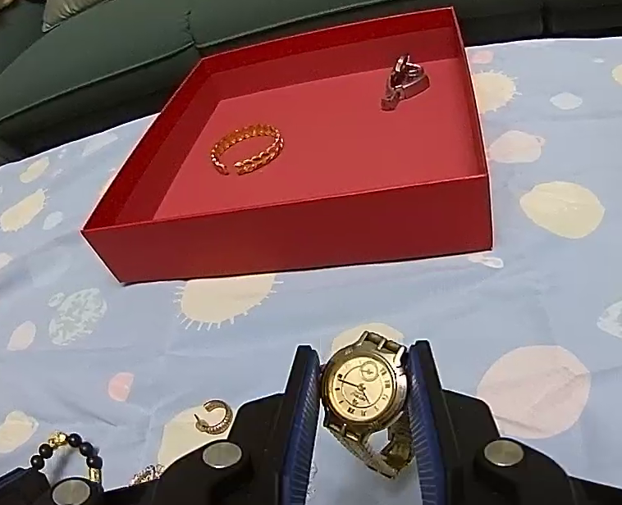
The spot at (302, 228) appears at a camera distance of 26 cm.
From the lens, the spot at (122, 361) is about 28 cm away.
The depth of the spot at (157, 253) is 30 cm.
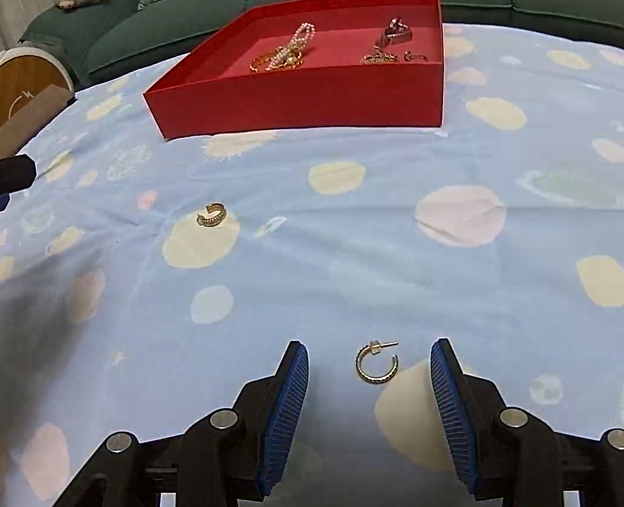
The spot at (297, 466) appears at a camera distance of 12 cm.
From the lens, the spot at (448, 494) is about 10 cm away.
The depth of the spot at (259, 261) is 19 cm.
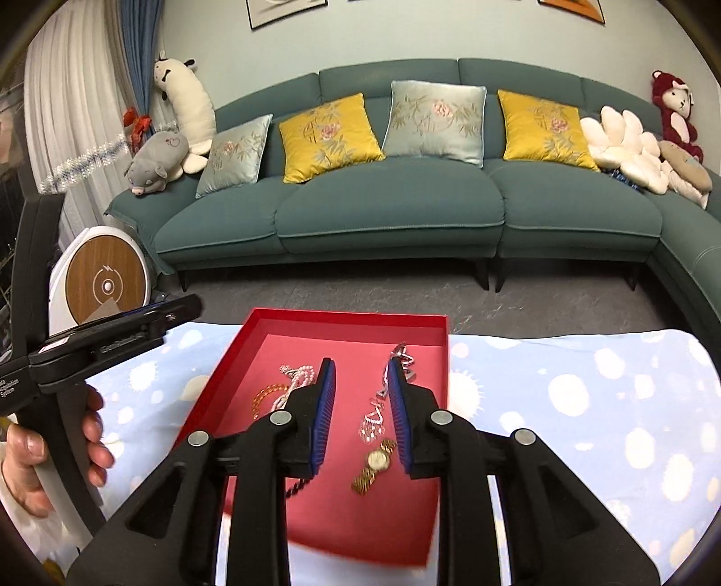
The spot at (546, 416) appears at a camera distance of 21 cm.
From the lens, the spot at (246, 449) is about 6 cm away.
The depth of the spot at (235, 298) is 115 cm.
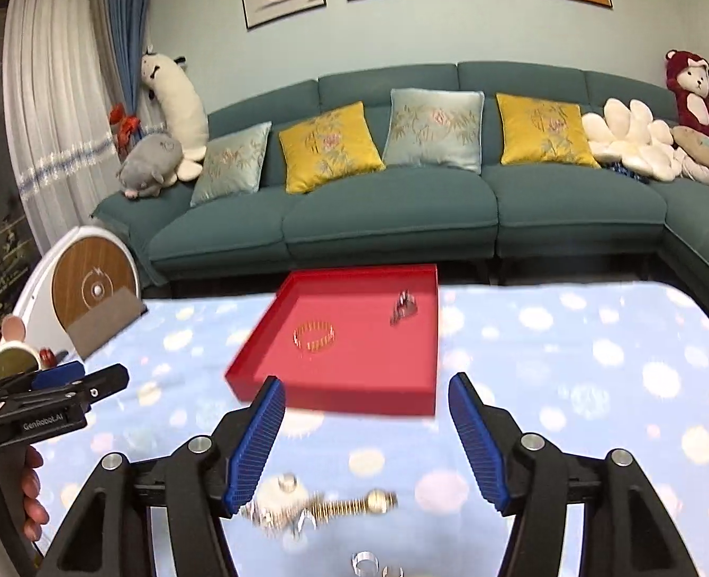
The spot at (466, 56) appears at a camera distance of 128 cm.
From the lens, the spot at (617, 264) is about 108 cm away.
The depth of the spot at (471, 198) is 94 cm.
